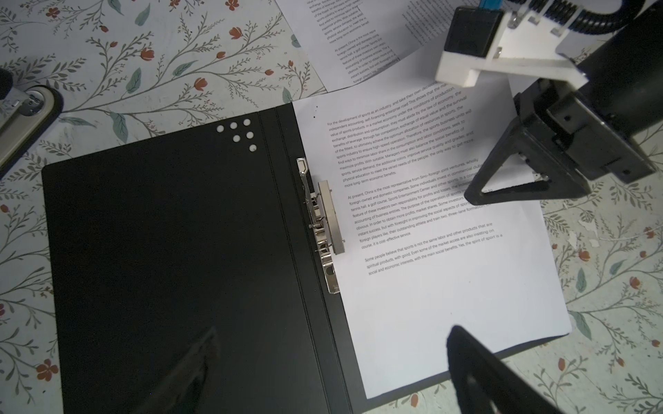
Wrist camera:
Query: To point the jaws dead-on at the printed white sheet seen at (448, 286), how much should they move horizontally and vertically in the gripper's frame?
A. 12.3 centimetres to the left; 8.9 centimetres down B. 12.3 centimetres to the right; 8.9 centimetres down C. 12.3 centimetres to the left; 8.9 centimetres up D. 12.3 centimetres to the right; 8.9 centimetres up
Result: B
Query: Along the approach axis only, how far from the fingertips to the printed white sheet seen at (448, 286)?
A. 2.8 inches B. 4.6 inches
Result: B
